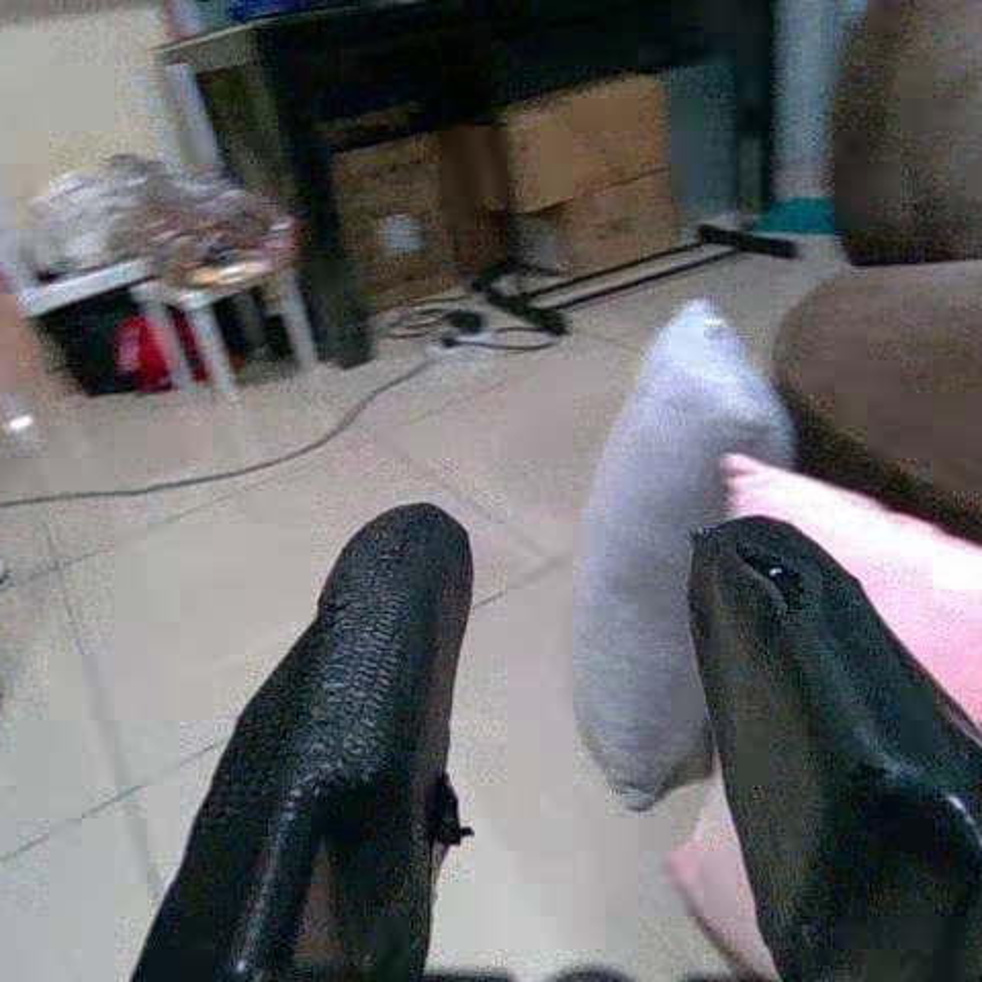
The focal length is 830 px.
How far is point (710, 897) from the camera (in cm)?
61.8
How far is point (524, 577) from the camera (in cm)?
109.1
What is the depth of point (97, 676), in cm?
106.6
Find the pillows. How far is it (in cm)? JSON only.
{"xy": [659, 534], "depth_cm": 65.8}
